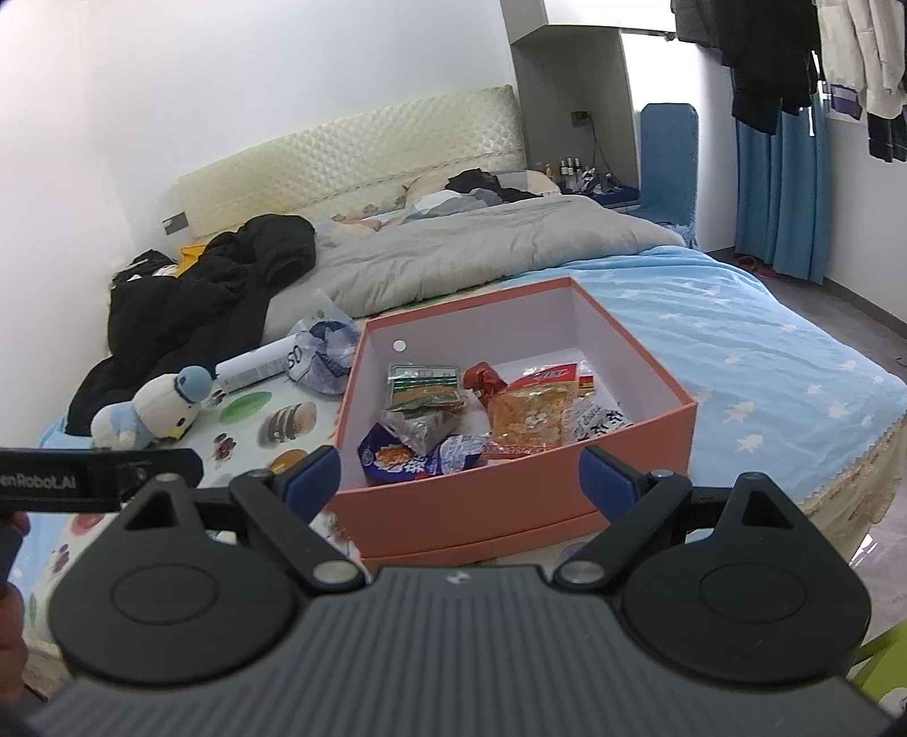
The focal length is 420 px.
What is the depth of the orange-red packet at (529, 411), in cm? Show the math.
Physical size ~ 8.7 cm
Endpoints: (488, 419), (573, 403)
Apparent size = sqrt((573 - 488)**2 + (419 - 403)**2) = 86 px
Depth = focal length * physical size / apparent size = 420 * 8.7 / 86 = 42.5 cm
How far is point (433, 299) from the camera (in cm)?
89.5
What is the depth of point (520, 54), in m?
1.72
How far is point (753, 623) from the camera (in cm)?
3.8
